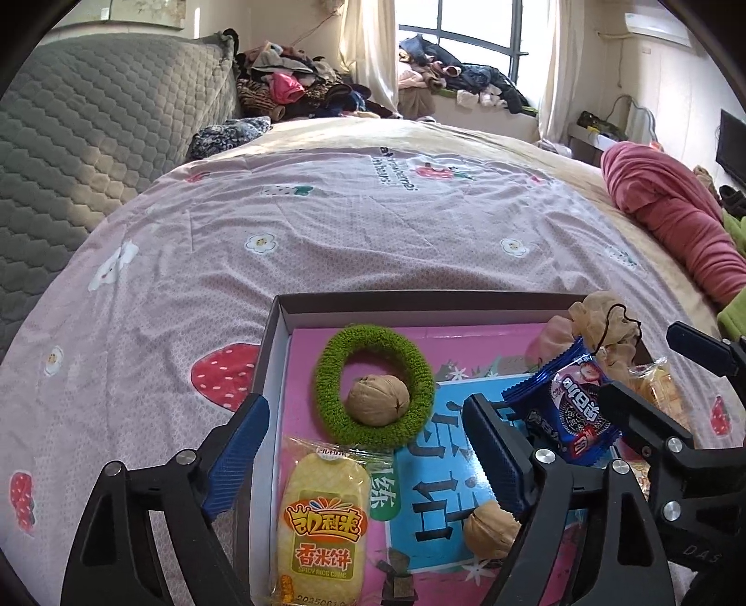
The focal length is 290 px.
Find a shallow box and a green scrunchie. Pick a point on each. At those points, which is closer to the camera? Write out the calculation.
Shallow box: at (419, 306), depth ≈ 20.5 cm
Green scrunchie: at (329, 389), depth ≈ 15.8 cm
Comparison: 15.8 < 20.5
Closer to the camera: green scrunchie
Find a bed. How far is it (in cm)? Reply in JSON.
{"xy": [373, 224], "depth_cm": 30.3}
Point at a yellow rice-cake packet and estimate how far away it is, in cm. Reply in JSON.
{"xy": [324, 522], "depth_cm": 10.1}
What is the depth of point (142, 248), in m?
0.278
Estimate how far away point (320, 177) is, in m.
0.409
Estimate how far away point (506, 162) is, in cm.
56.2
